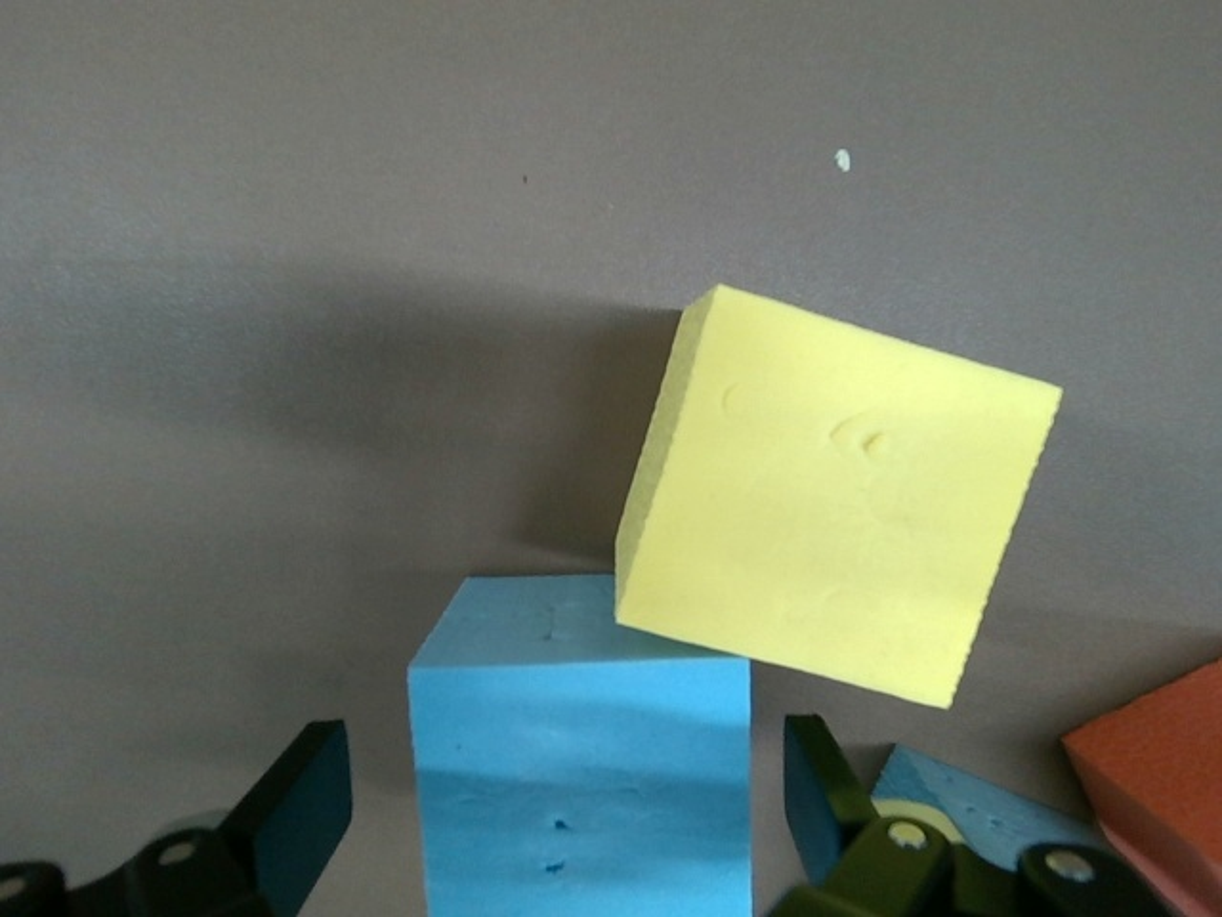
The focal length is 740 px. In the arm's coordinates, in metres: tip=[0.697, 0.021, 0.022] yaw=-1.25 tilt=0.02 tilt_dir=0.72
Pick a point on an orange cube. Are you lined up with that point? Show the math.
Orange cube: pixel (1154, 784)
Going straight down, the gripper lands at: (566, 730)
Offset right in the image ≈ 0.132 m
Offset up in the image ≈ -0.015 m
Image right, in the arm's axes = (cos(yaw), sin(yaw)) = (cos(-1.25), sin(-1.25)) = (0.315, -0.949)
Image up, in the arm's axes = (-sin(yaw), cos(yaw)) = (0.949, 0.315)
Move = offset right × image right + offset up × image up = 0.132 × (0.315, -0.949) + (-0.015) × (0.949, 0.315) = (0.027, -0.130) m
Target = tip + move = (0.697, 0.021) + (0.027, -0.130) = (0.724, -0.109) m
Length of the move = √(0.027² + (-0.130)²) = 0.133 m
Lined up (within 0.02 m)? 0.133 ≥ 0.02, so no
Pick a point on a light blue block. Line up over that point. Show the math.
Light blue block: pixel (573, 765)
Going straight down, the gripper lands at: (566, 730)
Offset right in the image ≈ 0.003 m
Offset up in the image ≈ 0.009 m (as if seen from straight overhead; perspective puts the point's pixel below the landing spot)
Image right, in the arm's axes = (cos(yaw), sin(yaw)) = (cos(-1.25), sin(-1.25)) = (0.315, -0.949)
Image up, in the arm's axes = (-sin(yaw), cos(yaw)) = (0.949, 0.315)
Move = offset right × image right + offset up × image up = 0.003 × (0.315, -0.949) + 0.009 × (0.949, 0.315) = (0.009, 0.000) m
Target = tip + move = (0.697, 0.021) + (0.009, 0.000) = (0.706, 0.021) m
Length of the move = √(0.009² + 0.000²) = 0.009 m
Lined up already (within 0.02 m)? 0.009 < 0.02, so yes
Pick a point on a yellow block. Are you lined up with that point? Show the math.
Yellow block: pixel (841, 495)
Going straight down, the gripper lands at: (566, 730)
Offset right in the image ≈ 0.048 m
Offset up in the image ≈ 0.057 m
Image right, in the arm's axes = (cos(yaw), sin(yaw)) = (cos(-1.25), sin(-1.25)) = (0.315, -0.949)
Image up, in the arm's axes = (-sin(yaw), cos(yaw)) = (0.949, 0.315)
Move = offset right × image right + offset up × image up = 0.048 × (0.315, -0.949) + 0.057 × (0.949, 0.315) = (0.069, -0.028) m
Target = tip + move = (0.697, 0.021) + (0.069, -0.028) = (0.766, -0.007) m
Length of the move = √(0.069² + (-0.028)²) = 0.074 m
Lined up (within 0.02 m)? 0.074 ≥ 0.02, so no
